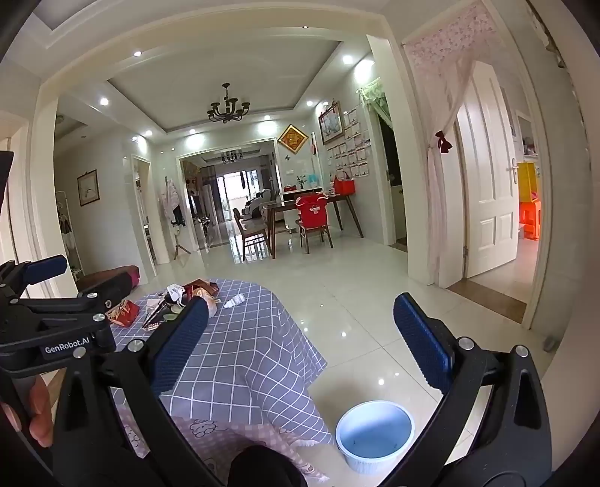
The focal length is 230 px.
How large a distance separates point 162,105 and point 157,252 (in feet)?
8.949

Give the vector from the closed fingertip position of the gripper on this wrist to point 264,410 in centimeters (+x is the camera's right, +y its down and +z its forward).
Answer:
(-7.3, 31.1, 21.3)

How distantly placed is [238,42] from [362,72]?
1606 mm

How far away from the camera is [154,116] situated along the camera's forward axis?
298.9cm

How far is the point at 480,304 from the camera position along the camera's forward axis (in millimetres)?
1239

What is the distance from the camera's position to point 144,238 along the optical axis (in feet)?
10.193

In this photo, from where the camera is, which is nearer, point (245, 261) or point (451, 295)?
point (451, 295)

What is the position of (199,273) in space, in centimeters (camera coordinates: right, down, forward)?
(-151.6, 63.2, 317.2)

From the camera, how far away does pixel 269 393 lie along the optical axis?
378 mm

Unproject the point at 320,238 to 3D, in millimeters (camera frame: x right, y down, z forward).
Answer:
(319, 134, 3926)

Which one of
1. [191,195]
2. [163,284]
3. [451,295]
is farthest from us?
[191,195]

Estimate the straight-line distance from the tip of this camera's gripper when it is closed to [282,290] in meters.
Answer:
2.210

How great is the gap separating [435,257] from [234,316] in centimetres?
167.9

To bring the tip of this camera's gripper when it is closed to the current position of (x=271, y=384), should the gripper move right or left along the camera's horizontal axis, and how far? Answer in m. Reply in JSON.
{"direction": "left", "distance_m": 0.062}

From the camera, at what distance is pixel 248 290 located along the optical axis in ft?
2.125

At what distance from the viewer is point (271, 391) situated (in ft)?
1.261

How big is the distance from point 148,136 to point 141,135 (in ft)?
0.673

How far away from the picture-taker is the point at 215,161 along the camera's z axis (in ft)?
16.549

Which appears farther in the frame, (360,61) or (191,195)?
(191,195)

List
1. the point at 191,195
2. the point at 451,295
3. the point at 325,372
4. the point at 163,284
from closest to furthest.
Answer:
1. the point at 325,372
2. the point at 451,295
3. the point at 163,284
4. the point at 191,195

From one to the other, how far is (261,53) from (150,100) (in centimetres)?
174.8

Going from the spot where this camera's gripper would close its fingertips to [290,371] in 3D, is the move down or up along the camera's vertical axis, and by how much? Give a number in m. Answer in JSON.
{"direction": "down", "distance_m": 0.252}

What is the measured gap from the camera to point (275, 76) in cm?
287.6

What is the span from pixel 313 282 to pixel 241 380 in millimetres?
2018

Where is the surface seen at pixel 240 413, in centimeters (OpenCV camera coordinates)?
(-10.0, 29.8, 28.0)

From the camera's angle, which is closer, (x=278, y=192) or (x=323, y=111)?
(x=323, y=111)

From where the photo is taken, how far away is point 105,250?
102.48 inches
